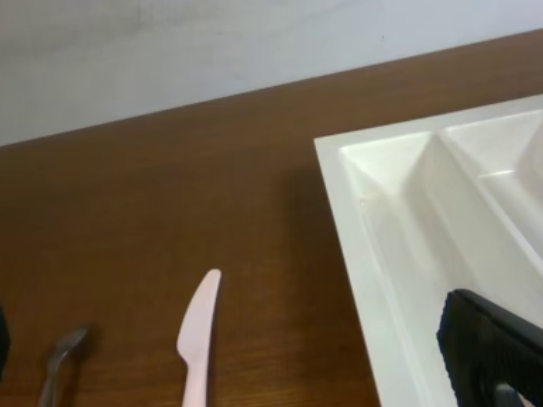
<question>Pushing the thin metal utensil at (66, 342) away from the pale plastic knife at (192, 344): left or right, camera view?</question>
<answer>left</answer>
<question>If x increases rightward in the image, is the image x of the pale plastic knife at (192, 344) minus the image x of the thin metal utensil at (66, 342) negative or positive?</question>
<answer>positive</answer>
